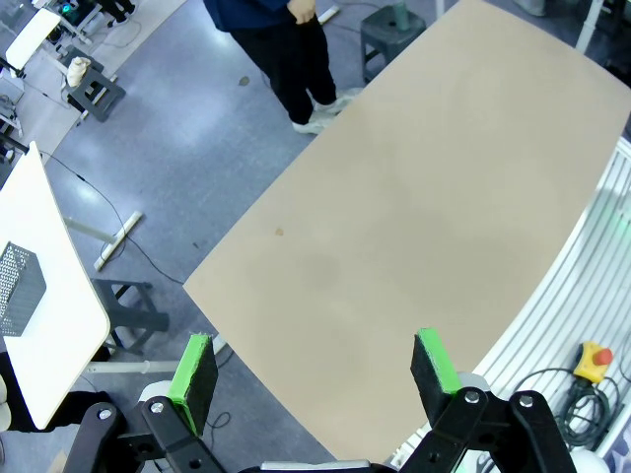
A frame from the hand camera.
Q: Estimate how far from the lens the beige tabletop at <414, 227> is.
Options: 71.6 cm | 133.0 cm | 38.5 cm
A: 71.6 cm
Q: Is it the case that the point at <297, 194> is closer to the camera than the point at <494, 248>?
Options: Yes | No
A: No
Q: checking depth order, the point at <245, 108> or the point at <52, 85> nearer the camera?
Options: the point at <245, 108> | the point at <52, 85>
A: the point at <245, 108>
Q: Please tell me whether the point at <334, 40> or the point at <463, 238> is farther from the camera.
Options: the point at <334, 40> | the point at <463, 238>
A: the point at <334, 40>
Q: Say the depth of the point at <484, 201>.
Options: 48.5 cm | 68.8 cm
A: 68.8 cm
